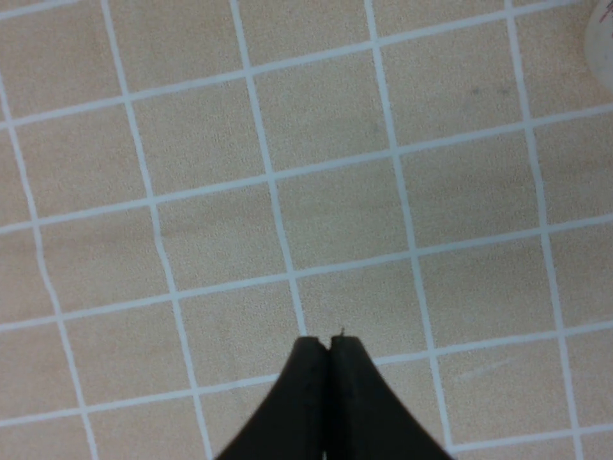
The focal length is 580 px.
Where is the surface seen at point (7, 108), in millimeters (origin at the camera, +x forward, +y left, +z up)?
(226, 115, 47)

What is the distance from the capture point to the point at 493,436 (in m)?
0.22

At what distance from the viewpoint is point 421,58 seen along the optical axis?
0.21 m

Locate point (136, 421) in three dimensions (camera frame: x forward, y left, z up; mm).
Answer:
(236, 69, -78)

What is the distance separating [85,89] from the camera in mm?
222

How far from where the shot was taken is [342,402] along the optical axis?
89mm

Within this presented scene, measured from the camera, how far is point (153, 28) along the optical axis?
0.22m

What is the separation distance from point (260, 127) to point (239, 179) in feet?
0.07

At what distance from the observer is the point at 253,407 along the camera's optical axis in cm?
23.1

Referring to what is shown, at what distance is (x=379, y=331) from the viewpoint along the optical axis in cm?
22.2

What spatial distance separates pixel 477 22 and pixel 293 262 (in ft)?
0.36

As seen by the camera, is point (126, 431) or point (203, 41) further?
point (126, 431)

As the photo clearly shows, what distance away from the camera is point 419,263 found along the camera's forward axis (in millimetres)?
217

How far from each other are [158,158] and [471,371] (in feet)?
0.48

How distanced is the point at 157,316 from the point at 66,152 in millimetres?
73

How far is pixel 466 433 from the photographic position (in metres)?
0.22

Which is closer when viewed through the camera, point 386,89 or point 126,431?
point 386,89

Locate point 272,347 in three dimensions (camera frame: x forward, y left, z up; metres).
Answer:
(0.227, 0.013, -0.046)

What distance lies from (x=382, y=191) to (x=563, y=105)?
70 millimetres

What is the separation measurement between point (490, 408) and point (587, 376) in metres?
0.04
